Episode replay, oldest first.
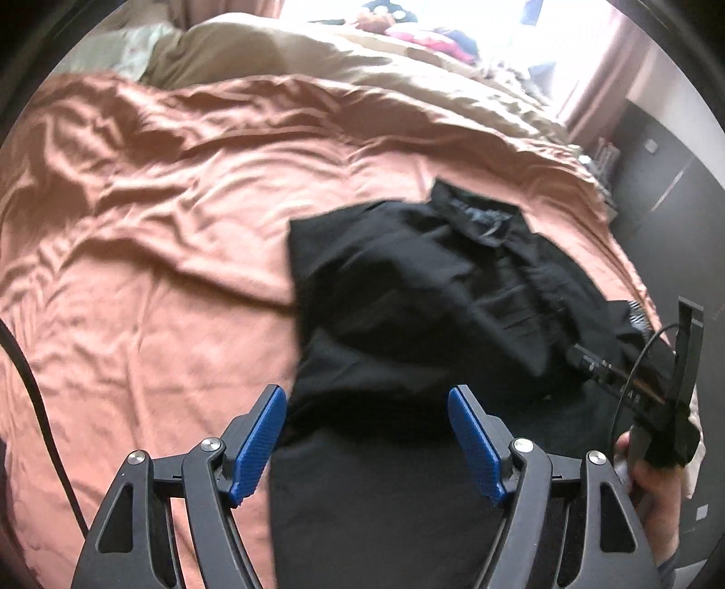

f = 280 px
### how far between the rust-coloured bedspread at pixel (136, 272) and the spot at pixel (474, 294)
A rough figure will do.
about 354 millimeters

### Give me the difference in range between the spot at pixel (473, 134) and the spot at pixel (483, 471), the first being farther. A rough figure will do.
about 397 millimeters

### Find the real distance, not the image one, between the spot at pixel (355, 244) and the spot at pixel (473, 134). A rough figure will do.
about 456 millimeters

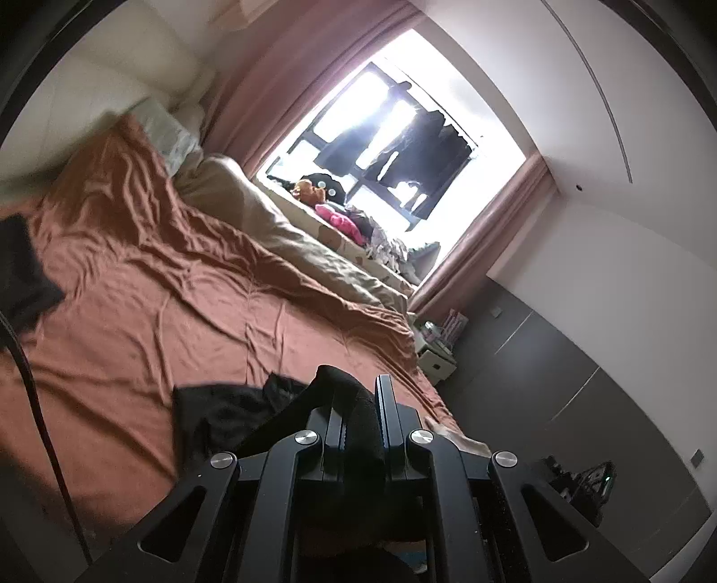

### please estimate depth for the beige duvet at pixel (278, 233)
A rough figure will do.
about 1235 millimeters

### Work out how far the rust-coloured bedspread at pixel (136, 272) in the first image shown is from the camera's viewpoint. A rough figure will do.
about 212 millimeters

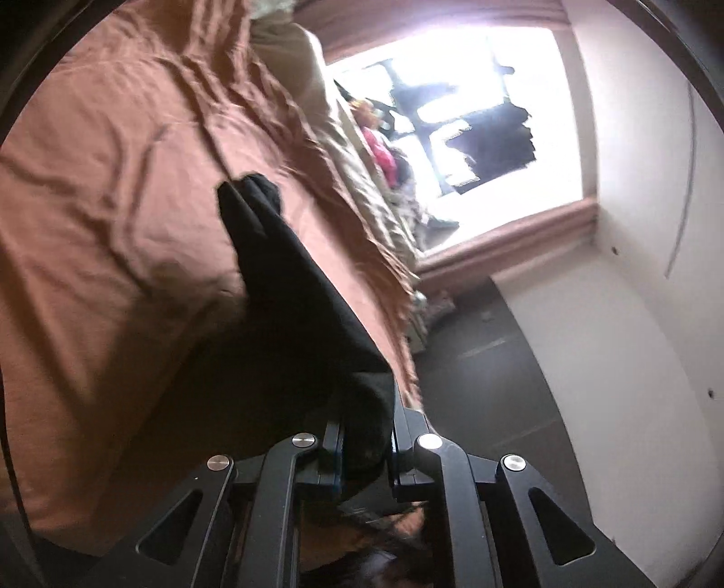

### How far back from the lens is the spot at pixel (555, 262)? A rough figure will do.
about 2017 millimeters

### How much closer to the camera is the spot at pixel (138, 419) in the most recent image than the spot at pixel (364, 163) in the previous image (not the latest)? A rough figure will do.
1995 millimeters

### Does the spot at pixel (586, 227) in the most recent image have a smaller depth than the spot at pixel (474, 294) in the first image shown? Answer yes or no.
no

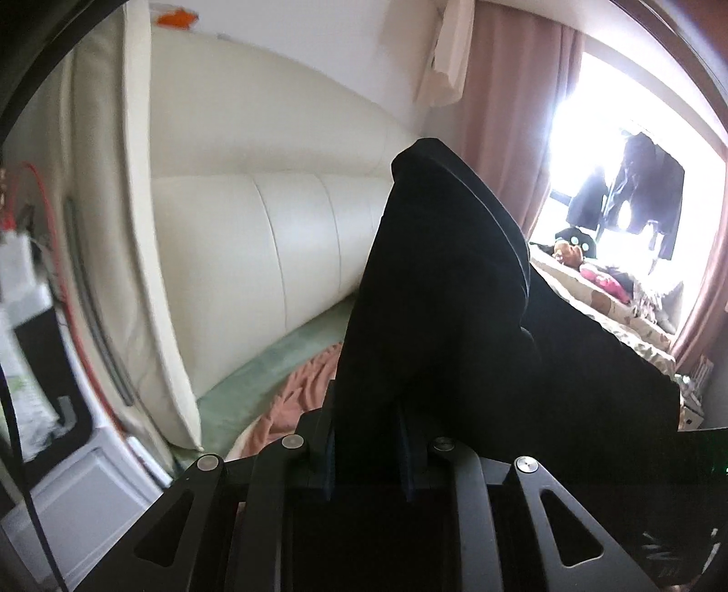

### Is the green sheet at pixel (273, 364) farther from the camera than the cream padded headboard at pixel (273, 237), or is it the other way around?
the green sheet

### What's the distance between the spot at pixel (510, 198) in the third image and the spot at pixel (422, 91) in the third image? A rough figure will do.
about 1188 millimeters

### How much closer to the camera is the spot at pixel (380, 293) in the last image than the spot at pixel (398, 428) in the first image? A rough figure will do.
102 millimeters

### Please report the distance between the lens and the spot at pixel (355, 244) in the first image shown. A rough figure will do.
about 247 millimeters

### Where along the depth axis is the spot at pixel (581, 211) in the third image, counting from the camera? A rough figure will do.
about 1667 millimeters

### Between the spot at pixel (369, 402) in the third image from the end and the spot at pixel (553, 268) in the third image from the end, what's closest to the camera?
the spot at pixel (369, 402) in the third image from the end

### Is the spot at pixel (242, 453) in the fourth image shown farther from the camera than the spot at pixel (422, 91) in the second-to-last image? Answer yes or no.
no

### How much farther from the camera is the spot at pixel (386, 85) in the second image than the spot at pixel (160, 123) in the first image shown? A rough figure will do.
1480 millimeters

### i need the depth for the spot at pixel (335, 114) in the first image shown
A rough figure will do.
about 422 millimeters

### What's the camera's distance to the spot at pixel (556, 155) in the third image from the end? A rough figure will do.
about 1509 millimeters

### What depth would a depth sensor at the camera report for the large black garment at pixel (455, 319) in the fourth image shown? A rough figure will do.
about 94 millimeters

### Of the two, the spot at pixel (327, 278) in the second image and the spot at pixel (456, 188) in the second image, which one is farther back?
the spot at pixel (456, 188) in the second image

